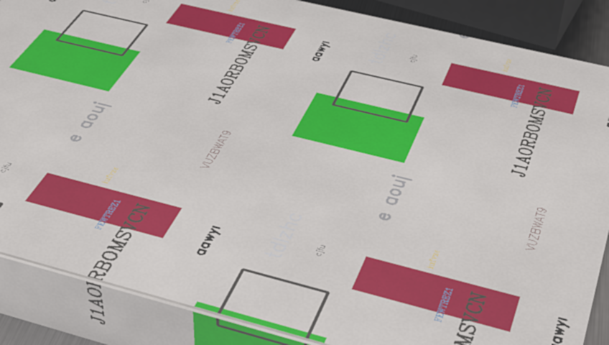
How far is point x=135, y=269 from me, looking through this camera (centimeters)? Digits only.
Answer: 34.8
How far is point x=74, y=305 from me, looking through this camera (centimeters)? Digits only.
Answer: 35.4
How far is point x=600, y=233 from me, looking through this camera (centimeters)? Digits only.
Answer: 36.5
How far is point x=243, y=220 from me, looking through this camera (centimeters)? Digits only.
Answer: 36.5
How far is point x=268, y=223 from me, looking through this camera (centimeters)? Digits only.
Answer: 36.4
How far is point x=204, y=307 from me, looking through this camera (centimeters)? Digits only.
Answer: 33.7
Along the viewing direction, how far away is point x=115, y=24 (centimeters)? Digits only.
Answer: 44.3
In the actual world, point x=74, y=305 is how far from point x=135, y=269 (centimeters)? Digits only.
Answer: 2.3
